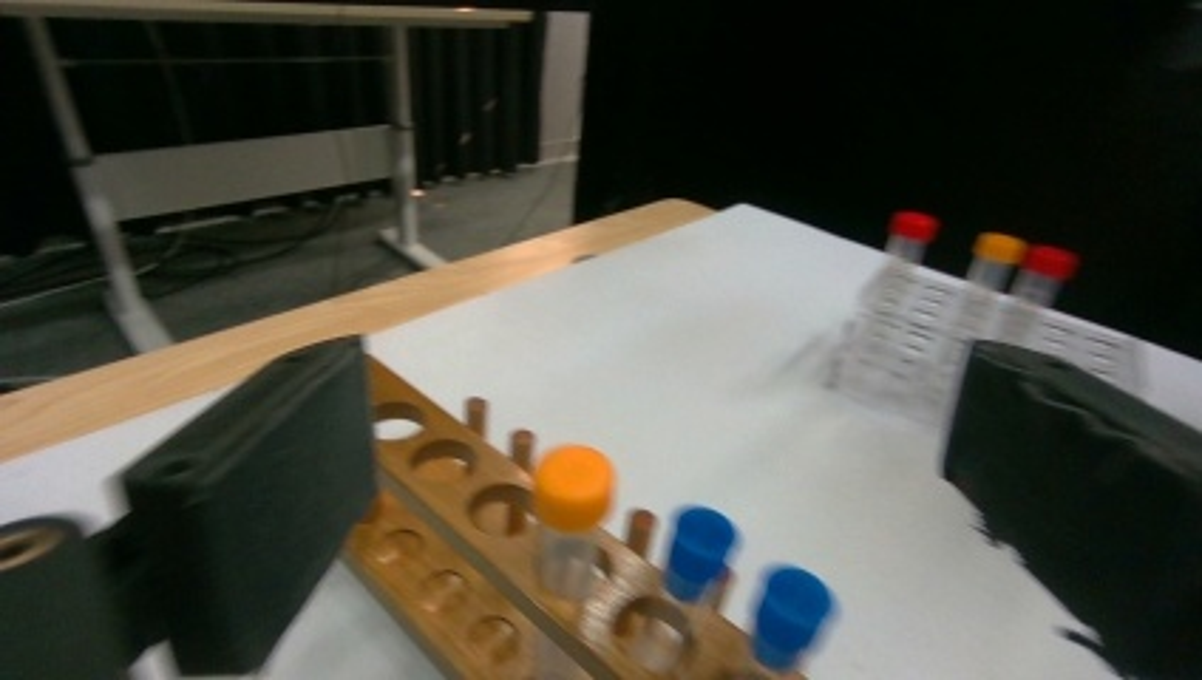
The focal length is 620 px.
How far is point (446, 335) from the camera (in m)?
0.436
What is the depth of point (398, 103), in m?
1.686
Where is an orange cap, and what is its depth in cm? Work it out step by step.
Position in the image: (574, 474)
Endpoints: (574, 446), (574, 531)
Apparent size = 531 - 446 = 85 px
Actual size: about 2.1 cm
Distance from the camera = focal length * actual size / apparent size = 620 * 2.1 / 85 = 15.3 cm
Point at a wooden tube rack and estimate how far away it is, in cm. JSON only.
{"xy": [466, 587], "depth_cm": 24.9}
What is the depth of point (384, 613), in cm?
25.1
